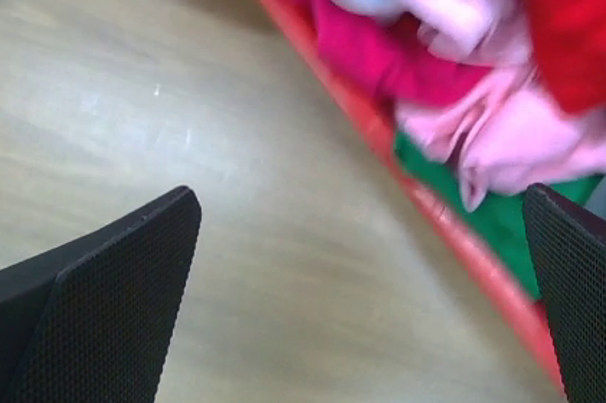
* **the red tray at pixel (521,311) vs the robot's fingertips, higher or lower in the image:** lower
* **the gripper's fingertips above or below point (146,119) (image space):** below
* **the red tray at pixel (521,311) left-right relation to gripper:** right
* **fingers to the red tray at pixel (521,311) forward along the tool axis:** 0.021 m
